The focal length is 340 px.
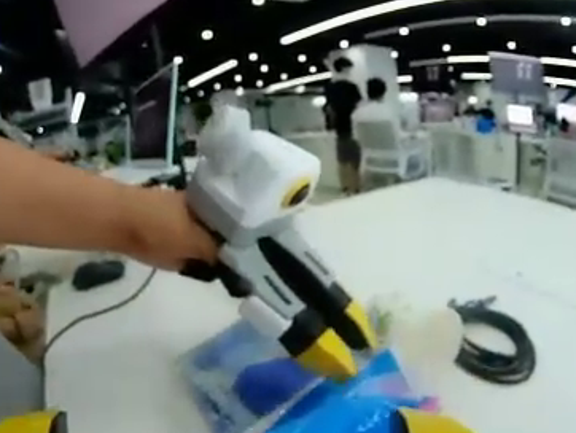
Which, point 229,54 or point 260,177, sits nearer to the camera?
point 260,177

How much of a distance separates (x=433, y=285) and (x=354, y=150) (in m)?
3.402

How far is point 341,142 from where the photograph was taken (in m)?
3.764

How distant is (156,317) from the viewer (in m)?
0.386

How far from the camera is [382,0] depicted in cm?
379.0

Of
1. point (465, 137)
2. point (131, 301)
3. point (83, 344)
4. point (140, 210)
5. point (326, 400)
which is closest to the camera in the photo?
point (326, 400)

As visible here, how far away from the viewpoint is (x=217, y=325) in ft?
1.190

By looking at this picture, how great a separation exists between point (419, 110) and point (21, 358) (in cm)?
377.4

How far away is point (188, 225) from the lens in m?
0.225

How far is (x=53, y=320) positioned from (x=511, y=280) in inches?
26.06

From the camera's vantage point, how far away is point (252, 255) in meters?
0.223

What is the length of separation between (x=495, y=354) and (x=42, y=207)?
40.1 cm

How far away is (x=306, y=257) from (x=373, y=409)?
12.7 cm

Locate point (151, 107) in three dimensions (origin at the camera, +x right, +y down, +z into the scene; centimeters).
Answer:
(-32.6, -28.5, 77.2)

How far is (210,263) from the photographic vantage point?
22.9 cm

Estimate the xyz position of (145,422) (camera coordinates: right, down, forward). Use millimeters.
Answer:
(-111, 166, 219)

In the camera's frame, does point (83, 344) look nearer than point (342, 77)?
Yes

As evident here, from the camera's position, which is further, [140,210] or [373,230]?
[373,230]

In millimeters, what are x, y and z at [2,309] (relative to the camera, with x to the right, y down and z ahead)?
(-725, 216, 612)

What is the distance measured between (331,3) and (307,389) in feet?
16.310

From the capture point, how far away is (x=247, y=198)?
207 mm

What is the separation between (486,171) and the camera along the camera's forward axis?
3.061 metres

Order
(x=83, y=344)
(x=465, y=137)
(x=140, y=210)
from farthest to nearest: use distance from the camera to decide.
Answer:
1. (x=465, y=137)
2. (x=83, y=344)
3. (x=140, y=210)
